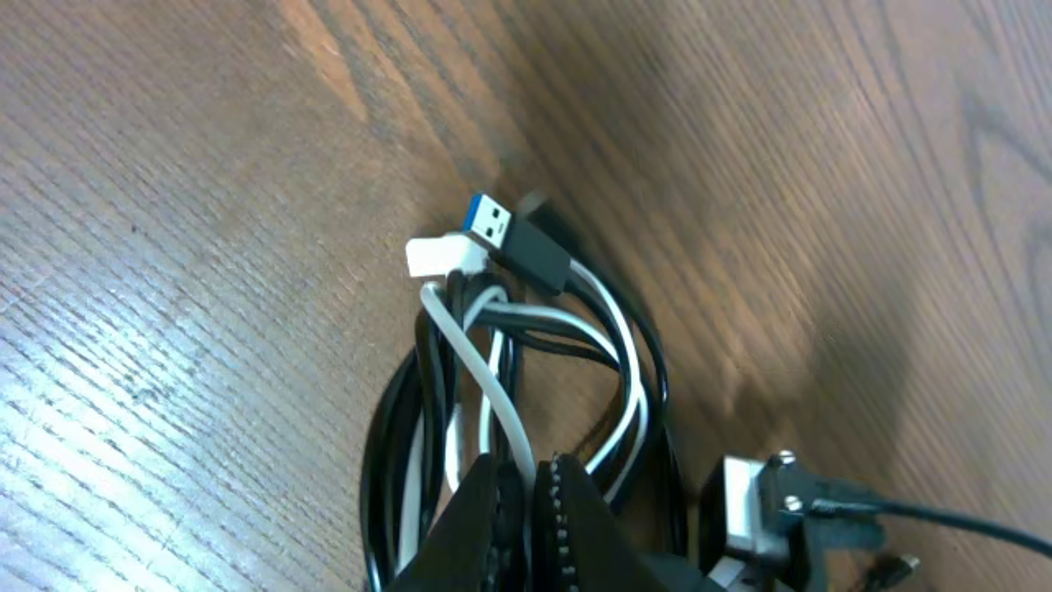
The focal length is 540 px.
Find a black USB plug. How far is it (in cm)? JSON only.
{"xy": [523, 247], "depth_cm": 18.6}
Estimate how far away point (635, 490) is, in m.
0.230
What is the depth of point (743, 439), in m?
0.250
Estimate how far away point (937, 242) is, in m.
0.289
